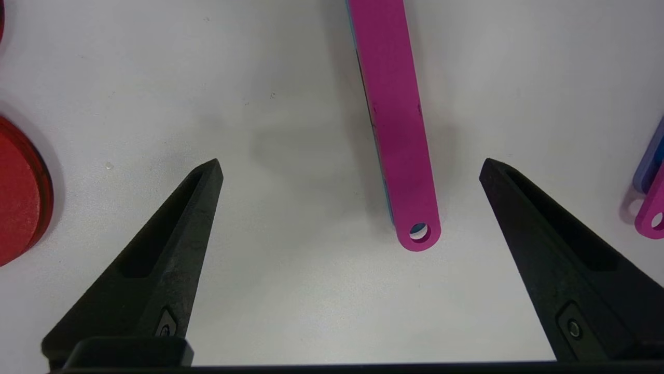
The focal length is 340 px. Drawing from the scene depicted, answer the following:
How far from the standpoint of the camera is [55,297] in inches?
5.96

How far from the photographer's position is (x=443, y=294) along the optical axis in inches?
6.73

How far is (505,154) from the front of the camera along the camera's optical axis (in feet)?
0.507

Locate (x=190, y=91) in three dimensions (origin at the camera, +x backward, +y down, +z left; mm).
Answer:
(-135, -38, 56)

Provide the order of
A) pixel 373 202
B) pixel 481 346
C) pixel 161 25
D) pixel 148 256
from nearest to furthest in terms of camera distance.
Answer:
pixel 148 256
pixel 161 25
pixel 373 202
pixel 481 346

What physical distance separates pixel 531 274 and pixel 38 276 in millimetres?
195

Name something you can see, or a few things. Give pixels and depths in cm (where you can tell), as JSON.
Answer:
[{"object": "lone pink strip", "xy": [396, 130], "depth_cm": 13.6}, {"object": "red half-ring", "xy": [21, 192]}]

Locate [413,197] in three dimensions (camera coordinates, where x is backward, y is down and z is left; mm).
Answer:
(-144, 6, -37)

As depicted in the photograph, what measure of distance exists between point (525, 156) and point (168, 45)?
16.2 centimetres

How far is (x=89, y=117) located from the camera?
0.438ft

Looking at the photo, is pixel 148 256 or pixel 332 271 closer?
pixel 148 256

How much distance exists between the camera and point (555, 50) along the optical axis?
0.145 m

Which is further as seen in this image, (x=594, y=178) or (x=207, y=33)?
(x=594, y=178)

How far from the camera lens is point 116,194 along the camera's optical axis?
0.142 metres

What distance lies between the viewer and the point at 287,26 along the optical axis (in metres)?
0.132

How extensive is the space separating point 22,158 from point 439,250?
181 millimetres

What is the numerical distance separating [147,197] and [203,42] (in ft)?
0.227

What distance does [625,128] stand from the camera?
0.157 metres
